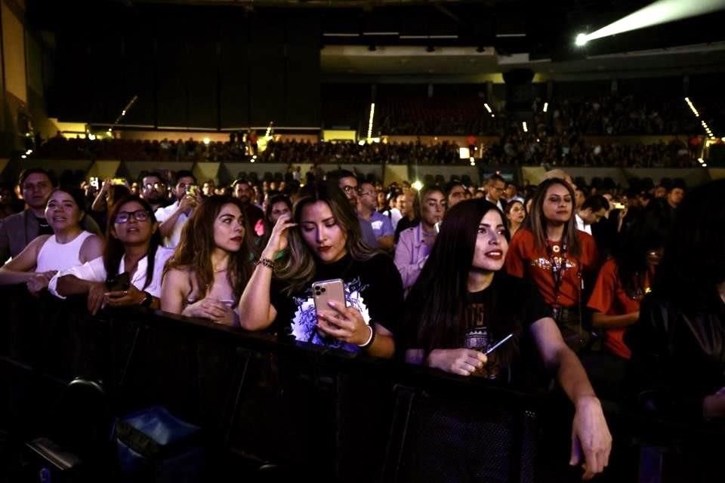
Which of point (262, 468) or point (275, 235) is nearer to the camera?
point (262, 468)

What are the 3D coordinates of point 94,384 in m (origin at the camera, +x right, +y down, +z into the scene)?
(-0.95, 0.51, 2.04)

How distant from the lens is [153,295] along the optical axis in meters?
3.40

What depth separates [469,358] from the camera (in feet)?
5.96

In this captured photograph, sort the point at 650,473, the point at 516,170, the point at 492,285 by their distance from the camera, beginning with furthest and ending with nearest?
the point at 516,170 > the point at 492,285 > the point at 650,473

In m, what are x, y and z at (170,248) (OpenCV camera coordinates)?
(-1.30, 0.05, 3.90)

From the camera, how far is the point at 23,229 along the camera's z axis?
16.0 ft

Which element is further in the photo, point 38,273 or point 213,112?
point 213,112

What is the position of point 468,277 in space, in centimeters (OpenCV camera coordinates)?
(41, 14, 226)

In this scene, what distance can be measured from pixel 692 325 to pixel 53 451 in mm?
2469

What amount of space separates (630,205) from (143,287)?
26.9 feet

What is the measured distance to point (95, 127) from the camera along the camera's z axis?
2425 centimetres

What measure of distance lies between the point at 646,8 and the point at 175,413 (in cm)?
1141

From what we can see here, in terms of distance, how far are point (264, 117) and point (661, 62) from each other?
17.3 meters

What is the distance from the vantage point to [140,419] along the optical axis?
2.18m

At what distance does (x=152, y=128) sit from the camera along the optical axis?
80.8 ft

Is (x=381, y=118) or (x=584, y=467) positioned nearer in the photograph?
(x=584, y=467)

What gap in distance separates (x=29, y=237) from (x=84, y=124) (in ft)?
71.3

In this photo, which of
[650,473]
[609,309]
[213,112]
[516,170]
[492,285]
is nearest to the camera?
[650,473]

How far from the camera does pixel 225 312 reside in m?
2.82

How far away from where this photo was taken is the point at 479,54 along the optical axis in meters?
25.3

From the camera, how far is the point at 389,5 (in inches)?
885

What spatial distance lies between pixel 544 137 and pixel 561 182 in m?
19.8
